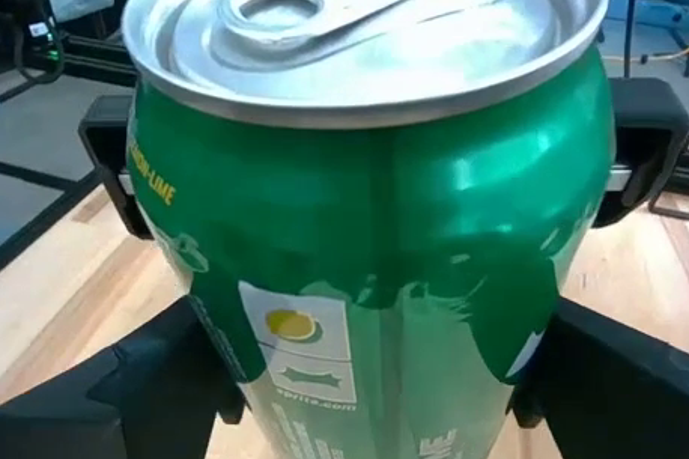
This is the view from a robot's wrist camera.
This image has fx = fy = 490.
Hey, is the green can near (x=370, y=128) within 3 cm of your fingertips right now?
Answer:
no
